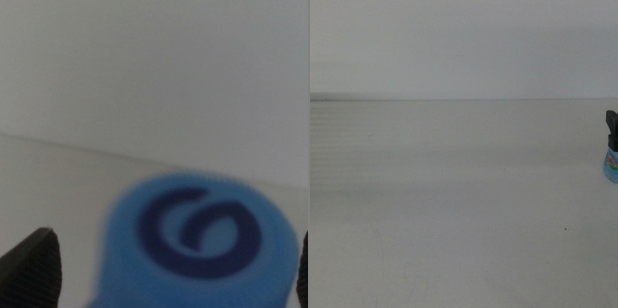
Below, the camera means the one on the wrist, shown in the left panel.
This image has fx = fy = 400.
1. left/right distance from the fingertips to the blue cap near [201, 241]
2.3 cm to the right
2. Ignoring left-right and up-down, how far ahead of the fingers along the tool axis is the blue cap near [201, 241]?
14.1 cm
